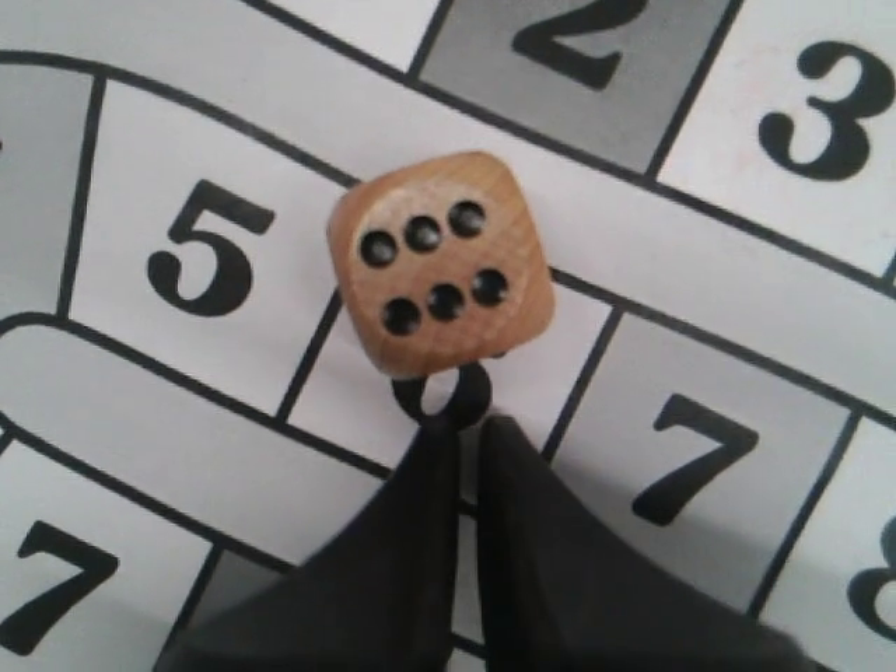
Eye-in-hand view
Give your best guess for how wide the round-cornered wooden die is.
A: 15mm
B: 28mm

B: 28mm

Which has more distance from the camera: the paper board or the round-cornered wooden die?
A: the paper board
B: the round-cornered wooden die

A: the paper board

